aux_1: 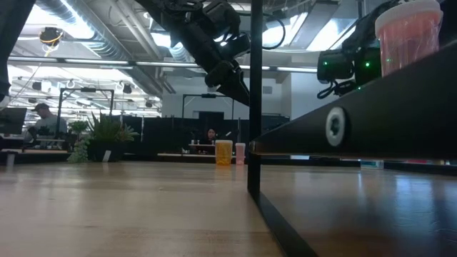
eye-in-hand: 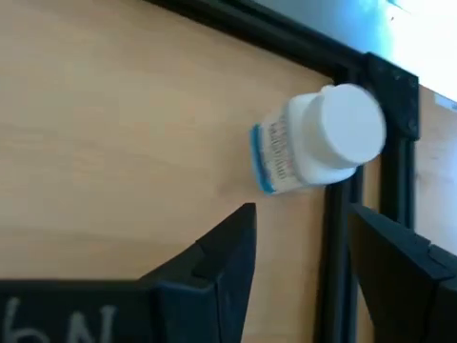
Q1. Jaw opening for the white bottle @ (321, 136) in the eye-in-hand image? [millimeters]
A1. The white bottle @ (321, 136) in the eye-in-hand image has a width of 49 millimetres.

